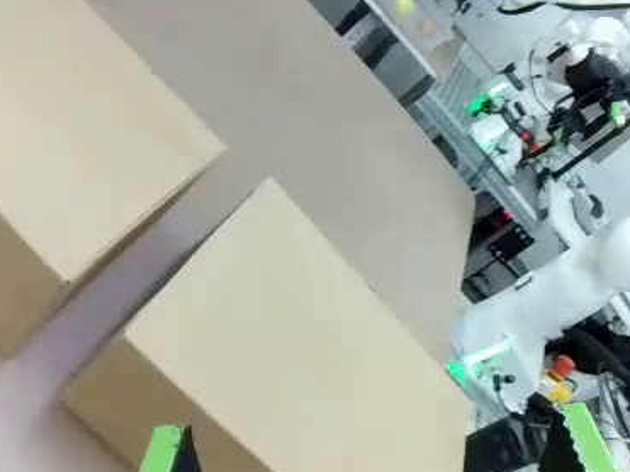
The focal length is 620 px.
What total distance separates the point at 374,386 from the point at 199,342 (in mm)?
144

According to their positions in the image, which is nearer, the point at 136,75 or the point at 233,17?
the point at 136,75

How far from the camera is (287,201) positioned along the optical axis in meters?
0.453

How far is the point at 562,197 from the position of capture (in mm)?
2186

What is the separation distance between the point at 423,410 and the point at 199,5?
1.838ft

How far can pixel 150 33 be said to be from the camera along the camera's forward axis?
0.615m

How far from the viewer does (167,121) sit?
1.259 ft

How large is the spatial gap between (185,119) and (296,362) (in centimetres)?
17.4

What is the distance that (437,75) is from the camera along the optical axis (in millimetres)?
1819

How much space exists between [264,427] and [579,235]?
2104 mm

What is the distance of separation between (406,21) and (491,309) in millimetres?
1177

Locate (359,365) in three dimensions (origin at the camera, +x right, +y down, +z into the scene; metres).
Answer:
(0.030, 0.088, 0.410)

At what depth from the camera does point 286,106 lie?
74.3 cm

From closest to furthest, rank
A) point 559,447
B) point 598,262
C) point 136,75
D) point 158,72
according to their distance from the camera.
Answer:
point 559,447
point 136,75
point 158,72
point 598,262

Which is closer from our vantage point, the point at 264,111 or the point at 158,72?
the point at 158,72

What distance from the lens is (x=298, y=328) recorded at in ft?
1.268

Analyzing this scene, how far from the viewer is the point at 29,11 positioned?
340 mm

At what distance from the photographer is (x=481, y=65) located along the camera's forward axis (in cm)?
274.8

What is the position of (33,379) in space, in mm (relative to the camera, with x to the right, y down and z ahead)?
(-162, 80, 321)

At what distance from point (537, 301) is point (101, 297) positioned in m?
0.724

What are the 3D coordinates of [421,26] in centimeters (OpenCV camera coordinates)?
(33.5, -67.3, 187.2)

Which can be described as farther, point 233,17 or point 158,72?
point 233,17

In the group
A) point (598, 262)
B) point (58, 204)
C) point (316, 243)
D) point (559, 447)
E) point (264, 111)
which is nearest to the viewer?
point (559, 447)
